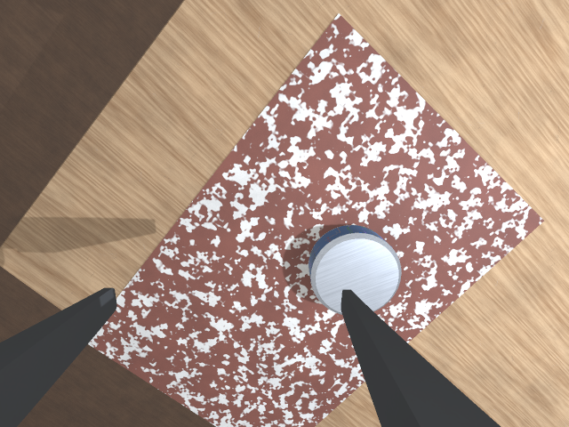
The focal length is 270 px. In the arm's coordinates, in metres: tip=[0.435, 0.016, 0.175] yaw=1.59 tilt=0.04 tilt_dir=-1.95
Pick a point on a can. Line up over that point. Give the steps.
Can: at (354, 267)
Spot straight below the gripper: (260, 218)
Offset right in the picture ~ 0.089 m
Offset up in the picture ~ -0.035 m
Picture right, in the arm's axes = (cos(yaw), sin(yaw)) = (cos(1.59), sin(1.59)) = (-0.019, 1.000)
Picture up, in the arm's axes = (-sin(yaw), cos(yaw)) = (-1.000, -0.019)
Move = offset right * picture right + offset up * picture up = 0.089 * (-0.019, 1.000) + (-0.035) * (-1.000, -0.019) = (0.033, 0.090) m
New position = tip + move = (0.435, 0.016) + (0.033, 0.090) = (0.468, 0.106) m
Distance to move = sqrt(0.033**2 + 0.090**2) = 0.096 m
Lined up to begin with (within 0.02 m)? 0.096 >= 0.02, so no
